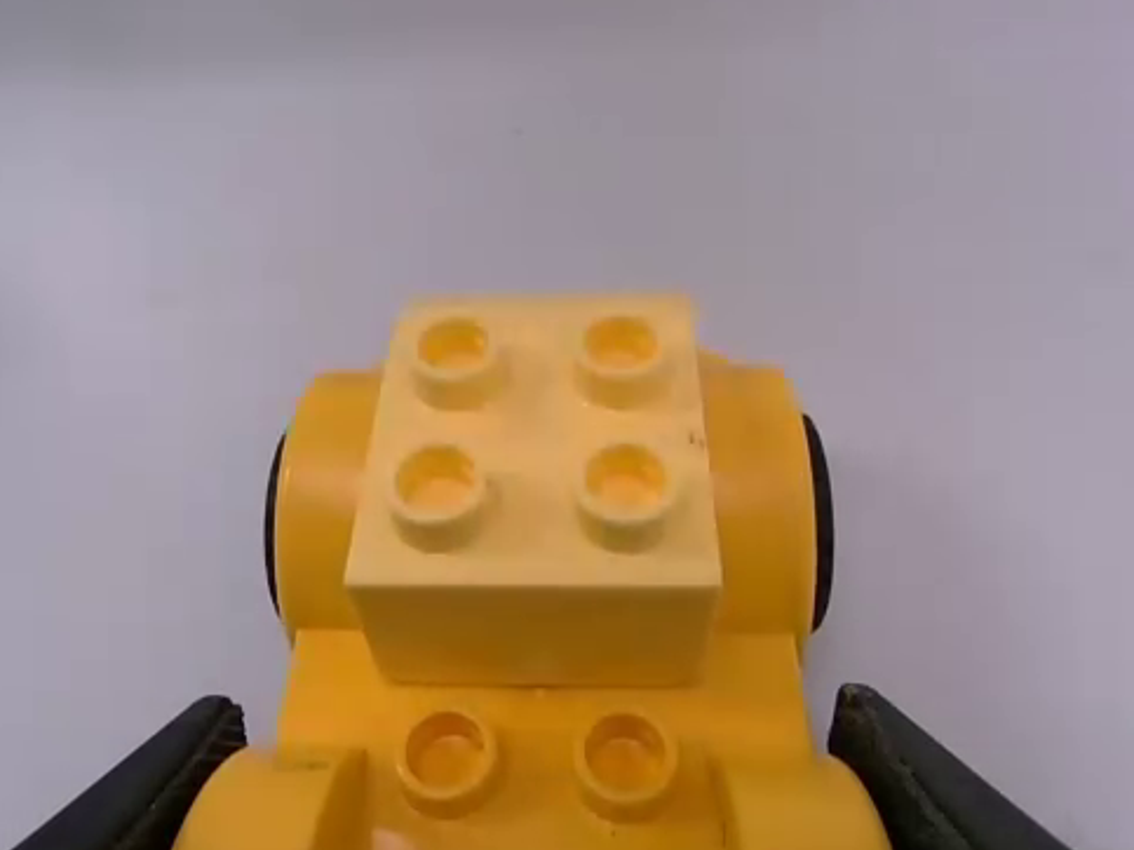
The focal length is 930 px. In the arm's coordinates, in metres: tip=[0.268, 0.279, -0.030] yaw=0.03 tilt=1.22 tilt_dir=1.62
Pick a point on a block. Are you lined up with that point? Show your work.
Block: pixel (534, 548)
Where the gripper would land if lowered straight down: (530, 745)
Gap right in the picture: about 0.003 m
Gap up in the picture: about 0.003 m
Picture right, in the arm's axes = (cos(yaw), sin(yaw)) = (cos(0.03), sin(0.03)) = (1.000, 0.030)
Picture up, in the arm's axes = (-sin(yaw), cos(yaw)) = (-0.030, 1.000)
Move = gap right * picture right + gap up * picture up = 0.003 * (1.000, 0.030) + 0.003 * (-0.030, 1.000) = (0.003, 0.003) m
Goal = tip + move = (0.268, 0.279) + (0.003, 0.003) = (0.271, 0.282) m
Distance to move = sqrt(0.003^2 + 0.003^2) = 0.004 m
Lined up (within 0.02 m)? 0.004 < 0.02, so yes
